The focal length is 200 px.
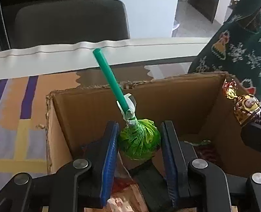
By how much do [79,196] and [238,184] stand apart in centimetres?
6.5

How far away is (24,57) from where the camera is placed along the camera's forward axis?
19.70 inches

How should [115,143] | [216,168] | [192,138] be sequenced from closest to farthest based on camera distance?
[216,168]
[115,143]
[192,138]

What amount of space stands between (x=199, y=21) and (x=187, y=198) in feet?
9.786

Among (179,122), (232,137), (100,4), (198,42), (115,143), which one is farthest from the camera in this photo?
(198,42)

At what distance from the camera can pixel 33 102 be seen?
0.389 m

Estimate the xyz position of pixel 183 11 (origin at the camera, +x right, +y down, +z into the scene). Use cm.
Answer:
(84.1, -150.3, 284.1)

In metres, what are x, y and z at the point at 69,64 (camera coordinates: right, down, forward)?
(-0.159, -0.104, 0.489)

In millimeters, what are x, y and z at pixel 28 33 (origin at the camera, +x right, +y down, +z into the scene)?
(-320, -213, 529)

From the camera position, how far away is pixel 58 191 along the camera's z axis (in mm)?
67

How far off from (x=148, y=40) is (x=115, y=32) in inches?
4.22

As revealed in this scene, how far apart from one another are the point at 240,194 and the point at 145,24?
145.1 centimetres

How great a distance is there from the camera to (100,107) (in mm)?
231

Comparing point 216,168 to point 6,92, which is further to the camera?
point 6,92

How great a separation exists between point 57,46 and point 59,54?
0.041 metres

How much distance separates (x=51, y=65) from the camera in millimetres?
481

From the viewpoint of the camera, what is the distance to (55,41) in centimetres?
56.3

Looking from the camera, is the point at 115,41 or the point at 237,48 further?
the point at 115,41

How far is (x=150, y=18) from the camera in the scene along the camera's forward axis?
1.343 m

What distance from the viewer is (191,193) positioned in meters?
0.069

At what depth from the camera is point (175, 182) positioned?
2.96 inches

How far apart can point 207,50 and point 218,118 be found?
16.0 centimetres
